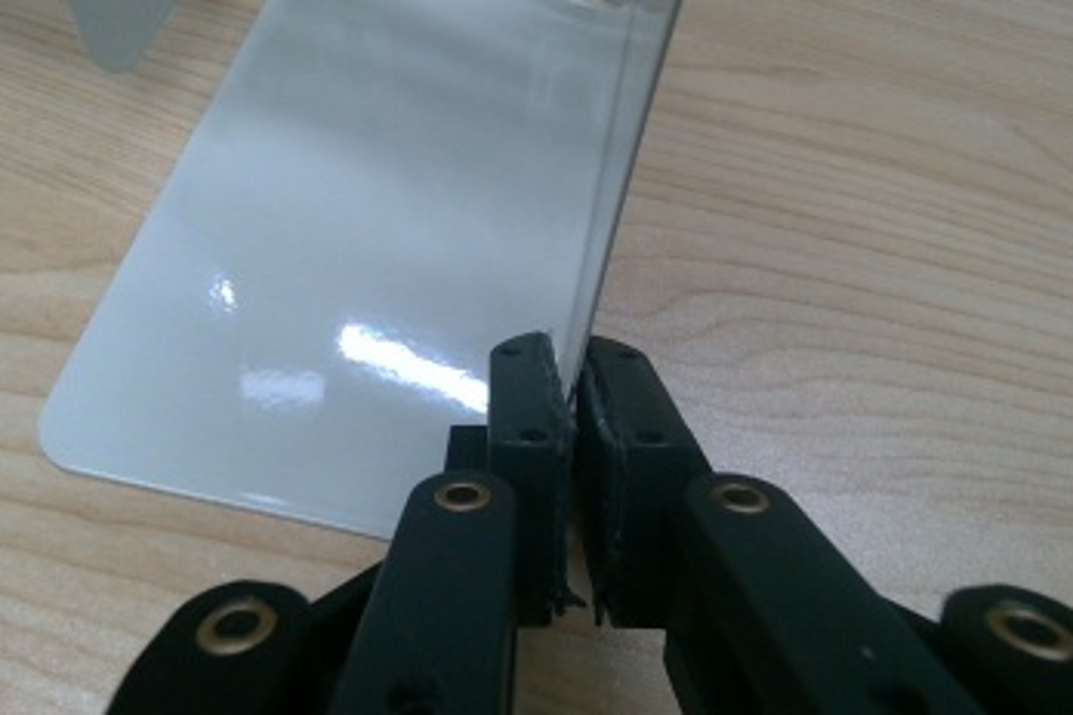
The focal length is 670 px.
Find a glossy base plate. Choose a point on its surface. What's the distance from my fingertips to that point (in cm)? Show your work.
Where the fingertips would meet: pixel (560, 408), depth ≈ 11.2 cm
Glossy base plate: pixel (374, 235), depth ≈ 13.3 cm
Ahead = object depth − fingertip depth = 13.3 − 11.2 = 2.1 cm
Right of the fingertips ≈ -3.5 cm
Down from the fingertips ≈ -3.3 cm
Distance = √(ahead² + right² + down²) = √(2.1² + (-3.5)² + (-3.3)²) = 5.2 cm
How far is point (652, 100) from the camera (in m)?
0.15
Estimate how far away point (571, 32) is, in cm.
16.2
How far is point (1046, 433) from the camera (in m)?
0.12
